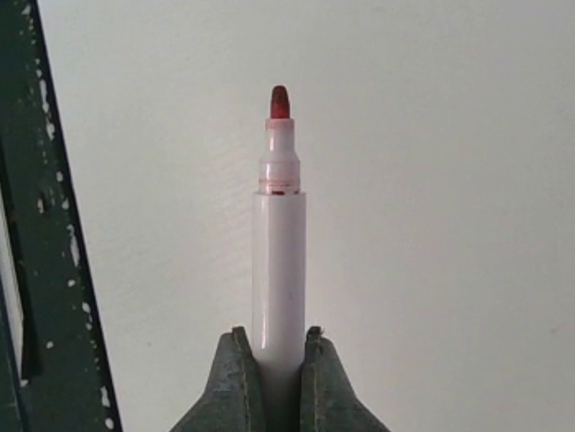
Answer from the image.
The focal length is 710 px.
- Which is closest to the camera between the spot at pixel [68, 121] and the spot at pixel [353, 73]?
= spot at pixel [353, 73]
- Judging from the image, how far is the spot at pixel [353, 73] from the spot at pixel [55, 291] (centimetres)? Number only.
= 21.1
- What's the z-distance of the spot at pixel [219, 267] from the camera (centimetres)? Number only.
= 37.2
